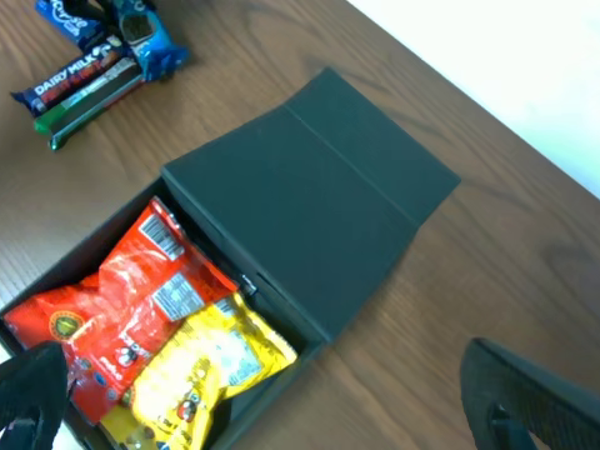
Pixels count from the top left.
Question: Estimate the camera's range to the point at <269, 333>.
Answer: 359 mm

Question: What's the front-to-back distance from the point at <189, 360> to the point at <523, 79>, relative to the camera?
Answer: 119 mm

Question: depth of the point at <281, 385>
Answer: 312 mm

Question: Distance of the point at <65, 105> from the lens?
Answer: 401 mm

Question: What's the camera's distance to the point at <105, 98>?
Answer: 417 mm

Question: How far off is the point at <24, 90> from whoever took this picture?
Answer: 420 mm

